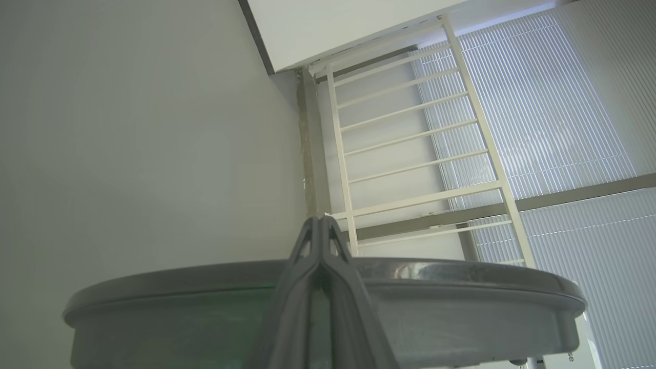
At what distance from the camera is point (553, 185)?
106.2 cm

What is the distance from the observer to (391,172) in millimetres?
1281

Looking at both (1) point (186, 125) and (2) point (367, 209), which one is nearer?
(1) point (186, 125)

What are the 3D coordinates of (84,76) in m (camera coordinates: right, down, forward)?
(-0.488, -0.208, 0.480)

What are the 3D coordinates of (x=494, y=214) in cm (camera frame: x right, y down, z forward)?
(74.3, 15.9, 109.6)

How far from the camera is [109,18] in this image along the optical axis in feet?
1.817

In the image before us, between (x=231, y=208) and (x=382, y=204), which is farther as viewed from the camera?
(x=382, y=204)

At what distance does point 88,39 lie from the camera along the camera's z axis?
50.0cm

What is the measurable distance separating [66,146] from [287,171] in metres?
0.840

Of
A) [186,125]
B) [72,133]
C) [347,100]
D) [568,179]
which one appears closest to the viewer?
[72,133]

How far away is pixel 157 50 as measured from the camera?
0.665 meters

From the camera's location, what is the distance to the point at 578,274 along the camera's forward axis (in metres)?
0.963

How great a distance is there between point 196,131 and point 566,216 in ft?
4.775

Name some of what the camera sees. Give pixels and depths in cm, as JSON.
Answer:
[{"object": "white barred rack", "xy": [410, 153], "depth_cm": 126.9}]

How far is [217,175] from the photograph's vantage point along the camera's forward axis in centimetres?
77.4

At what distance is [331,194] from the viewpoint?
4.599 feet

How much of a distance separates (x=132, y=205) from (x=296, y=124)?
104.0cm

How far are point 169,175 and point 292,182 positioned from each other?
656 mm
